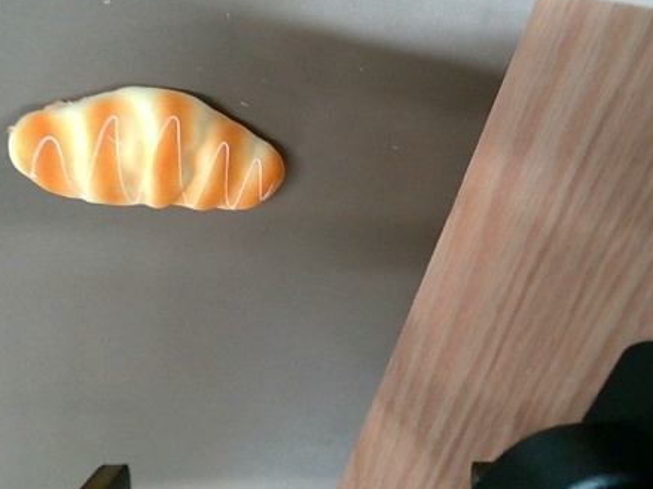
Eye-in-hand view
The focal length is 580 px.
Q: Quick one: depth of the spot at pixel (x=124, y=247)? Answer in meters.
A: The camera is 0.34 m from the spot at pixel (x=124, y=247).
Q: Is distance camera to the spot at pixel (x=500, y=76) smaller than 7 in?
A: No.
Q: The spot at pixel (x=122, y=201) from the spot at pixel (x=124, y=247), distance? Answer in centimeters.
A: I'd say 5 cm.
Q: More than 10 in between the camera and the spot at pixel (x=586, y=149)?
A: No.
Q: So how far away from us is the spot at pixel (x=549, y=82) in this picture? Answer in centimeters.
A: It's about 16 cm away.
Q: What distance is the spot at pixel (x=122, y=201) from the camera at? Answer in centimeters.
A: 30 cm or so.
